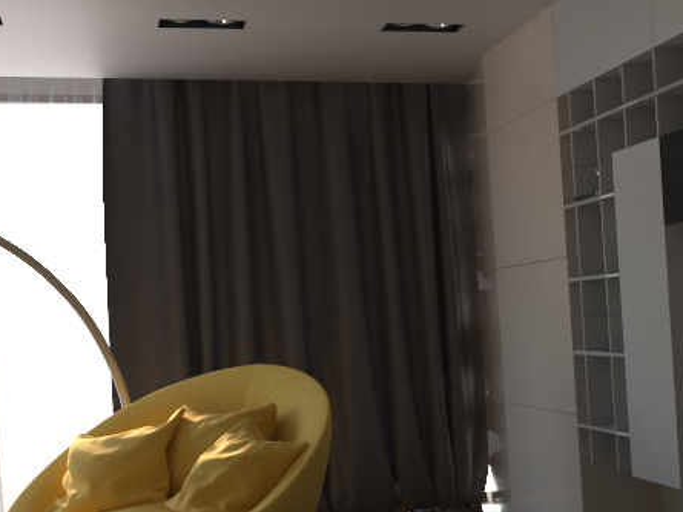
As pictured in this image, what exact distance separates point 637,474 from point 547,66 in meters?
1.92

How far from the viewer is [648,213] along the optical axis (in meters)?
4.89

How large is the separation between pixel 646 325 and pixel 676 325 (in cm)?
23

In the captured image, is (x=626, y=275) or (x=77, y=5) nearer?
(x=626, y=275)

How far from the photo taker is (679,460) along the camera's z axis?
4714mm

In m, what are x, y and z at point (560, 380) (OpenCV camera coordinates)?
(0.97, 0.56, 6.03)

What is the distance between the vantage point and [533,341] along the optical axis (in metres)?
6.42

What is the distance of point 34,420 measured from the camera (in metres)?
7.79

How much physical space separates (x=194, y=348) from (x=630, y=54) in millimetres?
3536

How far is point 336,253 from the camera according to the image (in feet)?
25.7

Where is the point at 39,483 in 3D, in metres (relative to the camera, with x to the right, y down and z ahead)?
(-1.29, 1.01, 6.31)

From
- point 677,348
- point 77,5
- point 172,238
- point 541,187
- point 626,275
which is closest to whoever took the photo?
point 677,348

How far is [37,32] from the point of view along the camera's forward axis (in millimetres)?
6317

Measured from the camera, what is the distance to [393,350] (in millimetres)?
7914

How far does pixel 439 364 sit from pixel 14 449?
2.31 m

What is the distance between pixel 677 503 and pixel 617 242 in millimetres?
1288

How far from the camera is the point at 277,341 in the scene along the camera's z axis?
7814mm

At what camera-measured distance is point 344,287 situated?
782 cm

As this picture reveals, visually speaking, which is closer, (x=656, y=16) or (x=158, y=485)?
(x=656, y=16)

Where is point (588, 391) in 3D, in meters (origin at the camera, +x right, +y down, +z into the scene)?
(1.04, 0.58, 5.67)

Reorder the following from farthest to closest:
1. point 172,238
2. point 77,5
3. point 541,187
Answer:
point 172,238, point 541,187, point 77,5

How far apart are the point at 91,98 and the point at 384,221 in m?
1.71
